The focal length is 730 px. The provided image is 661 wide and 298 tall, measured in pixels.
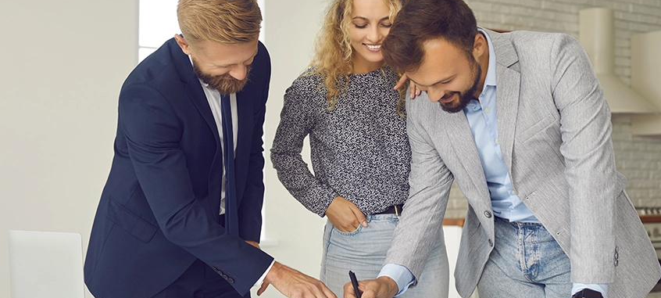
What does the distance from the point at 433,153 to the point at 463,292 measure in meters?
0.42

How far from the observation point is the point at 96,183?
4044 millimetres

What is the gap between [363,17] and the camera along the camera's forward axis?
7.30ft

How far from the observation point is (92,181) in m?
4.04

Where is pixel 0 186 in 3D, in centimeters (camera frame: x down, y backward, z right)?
(19, -376, -170)

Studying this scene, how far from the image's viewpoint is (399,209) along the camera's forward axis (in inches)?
88.8

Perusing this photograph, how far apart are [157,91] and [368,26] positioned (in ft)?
2.33

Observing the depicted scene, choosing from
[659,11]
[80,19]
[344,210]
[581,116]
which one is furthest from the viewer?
[659,11]

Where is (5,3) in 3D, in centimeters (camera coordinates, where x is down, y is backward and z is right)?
(-75, -378, -168)

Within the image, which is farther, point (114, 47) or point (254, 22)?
point (114, 47)

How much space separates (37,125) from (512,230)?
2.79m

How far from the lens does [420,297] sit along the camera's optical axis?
221 cm

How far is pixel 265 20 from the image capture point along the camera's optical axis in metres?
4.60

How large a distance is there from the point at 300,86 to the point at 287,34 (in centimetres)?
239

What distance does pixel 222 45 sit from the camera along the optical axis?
5.92ft

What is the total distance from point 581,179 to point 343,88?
2.72ft

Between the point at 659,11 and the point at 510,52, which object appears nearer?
the point at 510,52

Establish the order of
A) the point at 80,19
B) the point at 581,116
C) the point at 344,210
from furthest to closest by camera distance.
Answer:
the point at 80,19 → the point at 344,210 → the point at 581,116

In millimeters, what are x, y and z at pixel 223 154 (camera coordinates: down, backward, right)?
(15, -1980, -288)

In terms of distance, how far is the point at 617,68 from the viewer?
6112 millimetres

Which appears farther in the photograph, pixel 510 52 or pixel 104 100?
pixel 104 100

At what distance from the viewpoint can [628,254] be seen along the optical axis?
1874 mm

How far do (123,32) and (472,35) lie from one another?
2.77 meters
